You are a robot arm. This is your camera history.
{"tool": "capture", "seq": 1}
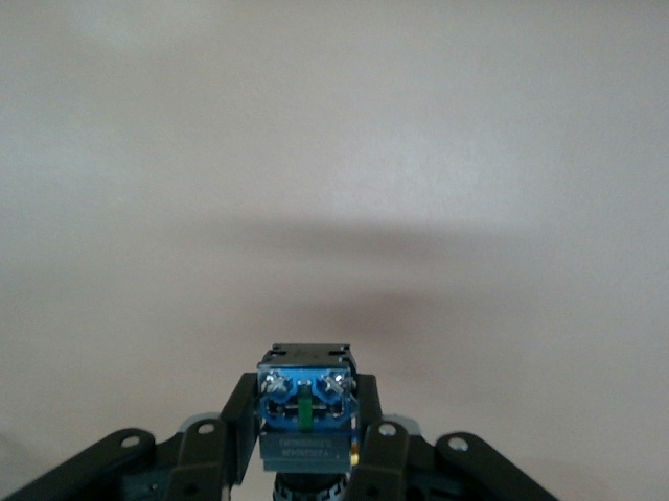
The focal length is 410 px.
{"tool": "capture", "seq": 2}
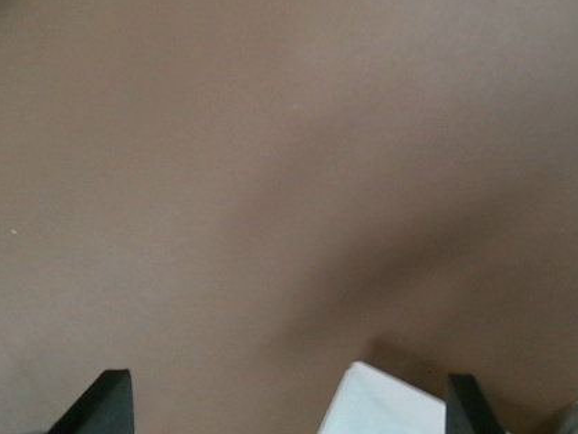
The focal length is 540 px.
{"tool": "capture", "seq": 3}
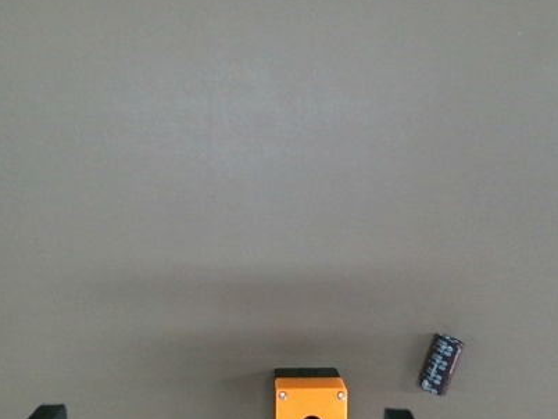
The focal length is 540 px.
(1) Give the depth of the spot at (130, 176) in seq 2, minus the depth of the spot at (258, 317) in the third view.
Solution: -8.6 centimeters
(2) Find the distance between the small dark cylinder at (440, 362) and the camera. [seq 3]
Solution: 57.9 centimeters
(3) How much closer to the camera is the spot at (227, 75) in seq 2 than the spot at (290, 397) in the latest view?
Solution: 8.9 centimeters
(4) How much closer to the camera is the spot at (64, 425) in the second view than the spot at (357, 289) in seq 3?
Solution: 47.0 centimeters
